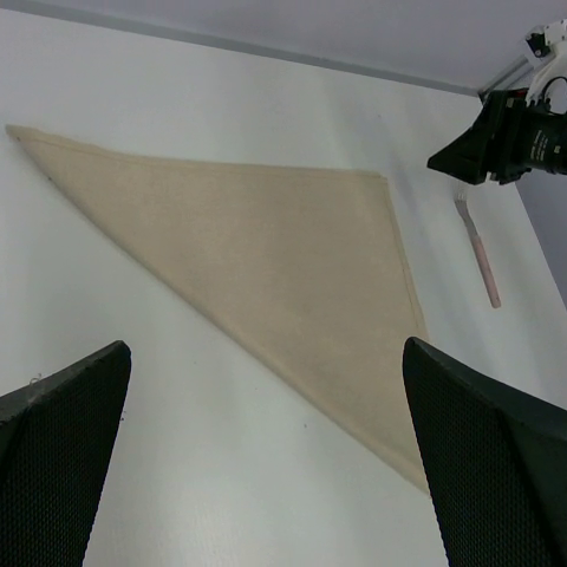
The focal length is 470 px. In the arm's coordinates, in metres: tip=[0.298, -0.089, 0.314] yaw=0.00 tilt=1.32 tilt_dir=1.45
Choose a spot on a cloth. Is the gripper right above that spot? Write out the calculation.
Cloth: at (287, 254)
Where the gripper would land: (113, 435)
Error right in the picture ≈ 0.173 m
Error up in the picture ≈ 0.211 m
Picture right, in the arm's axes = (cos(yaw), sin(yaw)) = (cos(0.00), sin(0.00)) = (1.000, 0.000)
Picture up, in the arm's axes = (-sin(yaw), cos(yaw)) = (0.000, 1.000)
Move = error right · picture right + error up · picture up = 0.173 · (1.000, 0.000) + 0.211 · (0.000, 1.000) = (0.173, 0.211) m
New position = tip + move = (0.298, -0.089) + (0.173, 0.211) = (0.471, 0.122) m
Distance to move = √(0.173² + 0.211²) = 0.273 m
Lined up (within 0.02 m)? 0.273 ≥ 0.02, so no
